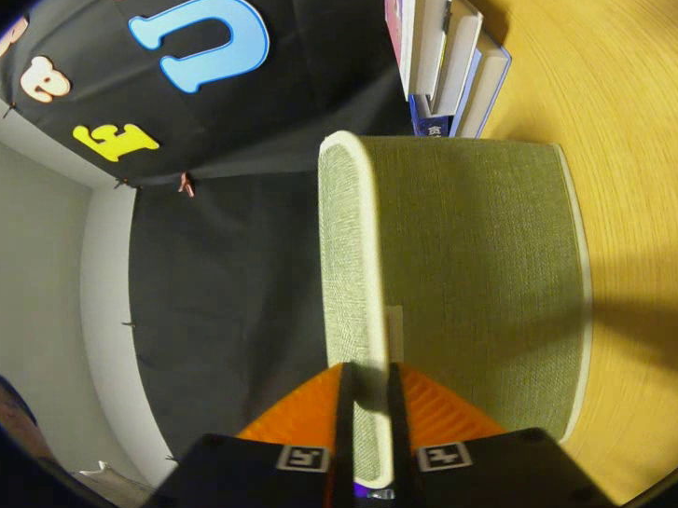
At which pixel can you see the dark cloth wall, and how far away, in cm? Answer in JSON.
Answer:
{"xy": [227, 285], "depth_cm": 112.8}

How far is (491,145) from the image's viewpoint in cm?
16.2

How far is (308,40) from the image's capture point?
52.7 centimetres

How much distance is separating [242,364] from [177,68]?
113.2cm

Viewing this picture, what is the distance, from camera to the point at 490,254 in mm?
155

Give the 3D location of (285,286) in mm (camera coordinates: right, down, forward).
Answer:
(-188, 131, 1058)

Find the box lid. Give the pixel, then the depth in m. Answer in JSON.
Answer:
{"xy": [478, 267], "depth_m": 0.154}

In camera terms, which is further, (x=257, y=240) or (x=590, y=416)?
(x=257, y=240)

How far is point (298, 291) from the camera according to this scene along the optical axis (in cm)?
104.1

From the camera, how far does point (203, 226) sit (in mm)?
1210

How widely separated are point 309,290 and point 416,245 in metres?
0.901

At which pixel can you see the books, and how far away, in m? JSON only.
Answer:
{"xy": [454, 47], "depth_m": 0.208}

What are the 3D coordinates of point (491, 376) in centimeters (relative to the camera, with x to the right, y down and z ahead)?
(8.6, 8.3, 14.8)

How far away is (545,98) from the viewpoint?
0.174 metres

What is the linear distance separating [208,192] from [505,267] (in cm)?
130.9

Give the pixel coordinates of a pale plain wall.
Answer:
[12,247]

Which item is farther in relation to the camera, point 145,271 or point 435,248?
point 145,271

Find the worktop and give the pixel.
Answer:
(666, 173)

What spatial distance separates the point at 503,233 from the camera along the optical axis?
0.513ft

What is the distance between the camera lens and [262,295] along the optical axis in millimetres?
1079

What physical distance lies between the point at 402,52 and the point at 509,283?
0.309 m

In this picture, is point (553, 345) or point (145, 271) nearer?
point (553, 345)
